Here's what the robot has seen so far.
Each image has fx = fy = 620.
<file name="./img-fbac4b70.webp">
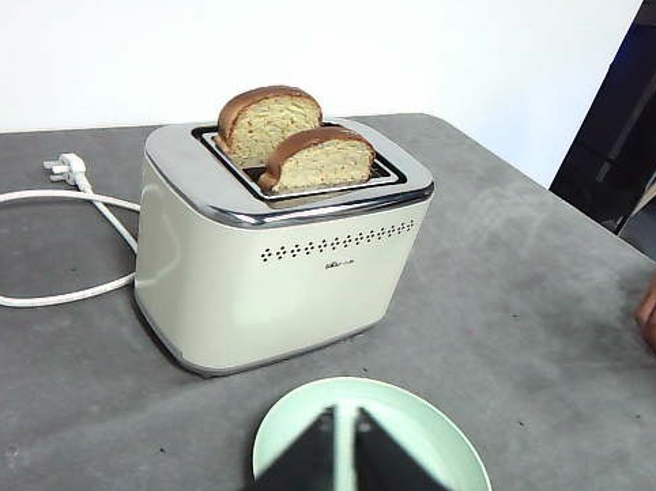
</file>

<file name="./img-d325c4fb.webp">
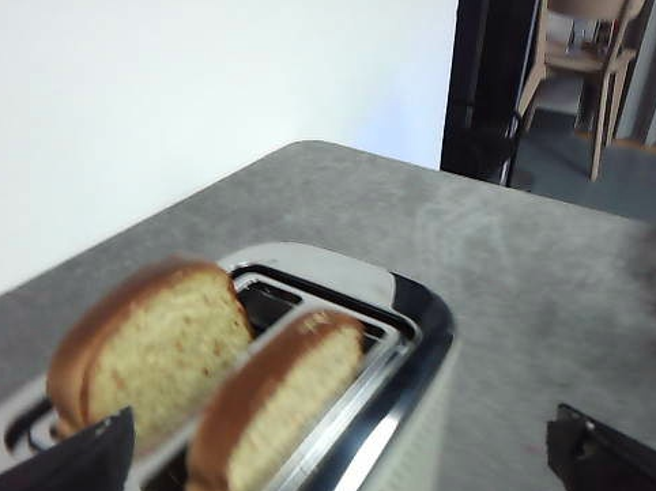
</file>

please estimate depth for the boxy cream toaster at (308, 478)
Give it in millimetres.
249
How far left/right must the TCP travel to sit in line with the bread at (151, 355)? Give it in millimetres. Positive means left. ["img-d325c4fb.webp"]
+88
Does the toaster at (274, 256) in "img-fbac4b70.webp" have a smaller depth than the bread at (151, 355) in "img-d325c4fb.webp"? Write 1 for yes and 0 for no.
0
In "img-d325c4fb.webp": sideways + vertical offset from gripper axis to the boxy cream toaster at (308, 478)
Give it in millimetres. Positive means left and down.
[+15, +82]
